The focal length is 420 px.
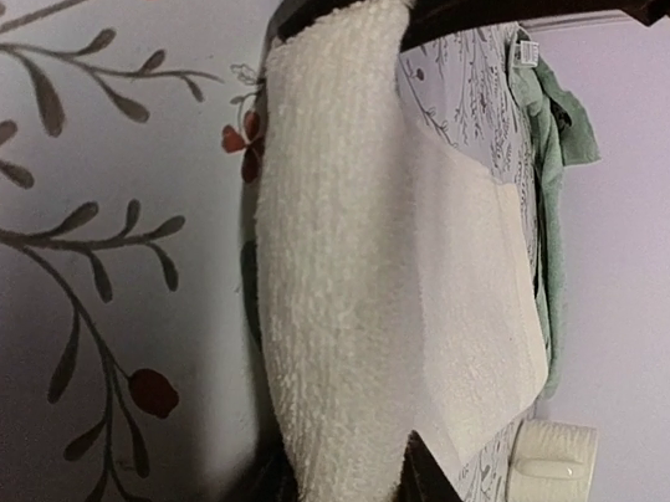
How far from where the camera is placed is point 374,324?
2.88 inches

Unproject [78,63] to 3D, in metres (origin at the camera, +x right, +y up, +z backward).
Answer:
(-0.042, 0.030, -0.055)

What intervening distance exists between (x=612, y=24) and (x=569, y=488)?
0.648 metres

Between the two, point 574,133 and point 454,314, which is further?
point 574,133

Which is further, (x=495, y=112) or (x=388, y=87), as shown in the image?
(x=495, y=112)

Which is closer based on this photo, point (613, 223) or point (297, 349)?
point (297, 349)

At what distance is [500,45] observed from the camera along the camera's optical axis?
349 mm

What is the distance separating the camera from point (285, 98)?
0.256 feet

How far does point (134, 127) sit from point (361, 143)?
0.131 ft

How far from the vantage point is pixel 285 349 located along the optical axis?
0.076 m

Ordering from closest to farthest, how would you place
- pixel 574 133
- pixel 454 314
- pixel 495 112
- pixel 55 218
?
pixel 55 218, pixel 454 314, pixel 495 112, pixel 574 133

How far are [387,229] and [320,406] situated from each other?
0.034 m

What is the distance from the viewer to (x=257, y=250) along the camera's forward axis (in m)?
0.082

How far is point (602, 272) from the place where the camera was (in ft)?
1.581

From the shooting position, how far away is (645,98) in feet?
1.533

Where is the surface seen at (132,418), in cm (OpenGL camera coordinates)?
(-3.5, -2.9, -6.4)

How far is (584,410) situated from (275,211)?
21.96 inches

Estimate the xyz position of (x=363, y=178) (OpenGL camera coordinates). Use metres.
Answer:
(0.005, 0.013, -0.073)

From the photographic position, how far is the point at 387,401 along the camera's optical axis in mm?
73

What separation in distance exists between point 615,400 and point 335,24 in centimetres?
56.9

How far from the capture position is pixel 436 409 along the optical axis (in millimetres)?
159

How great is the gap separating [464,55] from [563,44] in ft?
1.529

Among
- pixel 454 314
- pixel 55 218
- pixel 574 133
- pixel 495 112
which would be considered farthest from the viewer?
pixel 574 133
